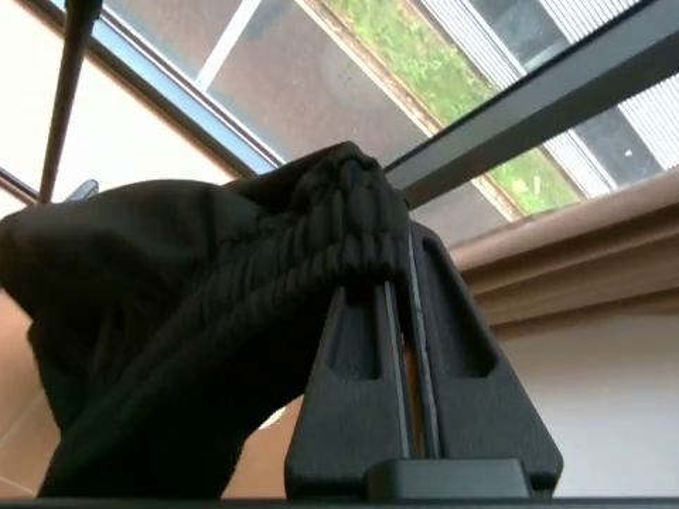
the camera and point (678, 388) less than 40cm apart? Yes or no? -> no
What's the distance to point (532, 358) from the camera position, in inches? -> 44.7in
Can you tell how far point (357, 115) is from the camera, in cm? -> 123.3cm
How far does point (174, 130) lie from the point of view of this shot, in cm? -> 130.1cm
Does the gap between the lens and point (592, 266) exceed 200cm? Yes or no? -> no
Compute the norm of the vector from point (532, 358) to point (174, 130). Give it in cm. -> 113.3cm
